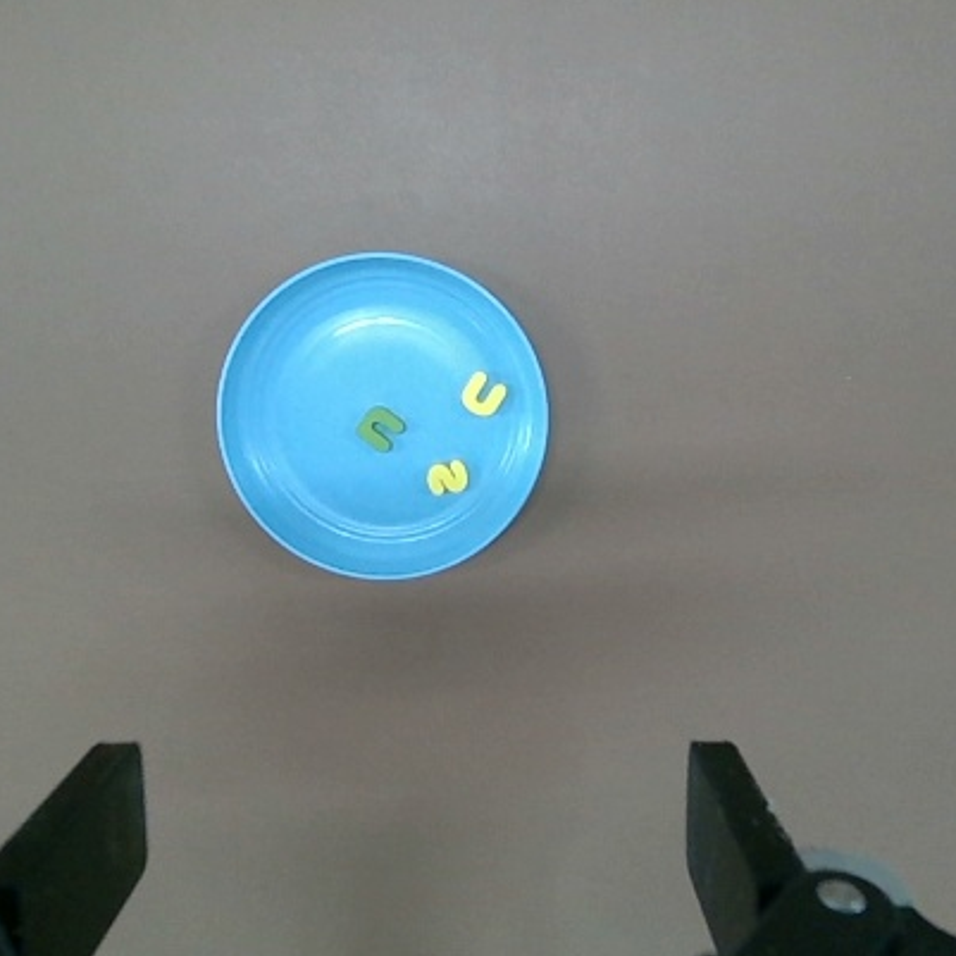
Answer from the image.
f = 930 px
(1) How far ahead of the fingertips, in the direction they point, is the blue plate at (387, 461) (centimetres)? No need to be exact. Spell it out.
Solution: forty-one centimetres
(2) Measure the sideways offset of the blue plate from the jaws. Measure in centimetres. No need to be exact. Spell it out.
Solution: left: five centimetres
